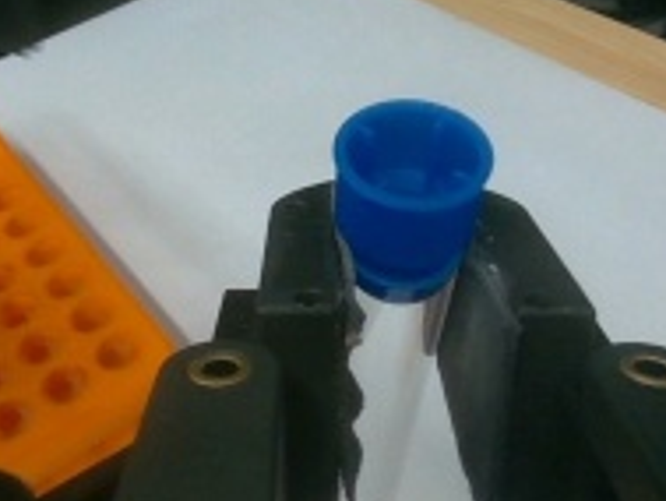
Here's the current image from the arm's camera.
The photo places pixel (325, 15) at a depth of 53.7 centimetres.
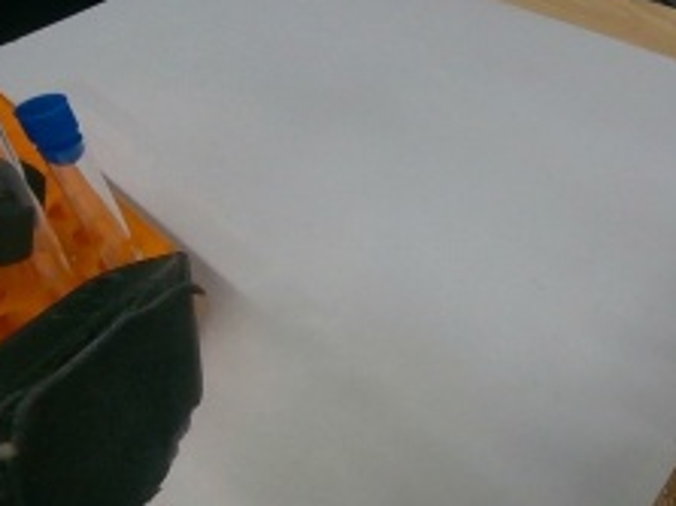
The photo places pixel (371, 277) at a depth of 30.7 centimetres.
